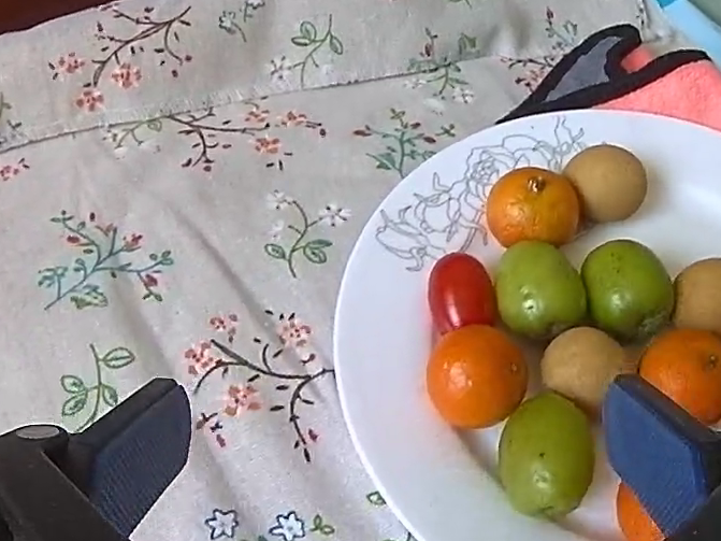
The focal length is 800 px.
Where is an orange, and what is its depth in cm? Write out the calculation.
Position in the image: (479, 373)
Edges: (477, 325), (477, 427)
Size in the image = 427 - 325 = 102 px
Physical size ~ 2.9 cm
Distance = focal length * physical size / size in the image = 800 * 2.9 / 102 = 22.7 cm
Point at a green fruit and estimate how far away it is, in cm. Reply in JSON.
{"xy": [545, 460], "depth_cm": 20.0}
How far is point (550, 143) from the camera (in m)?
0.30
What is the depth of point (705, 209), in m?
0.29
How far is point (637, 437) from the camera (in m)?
0.12
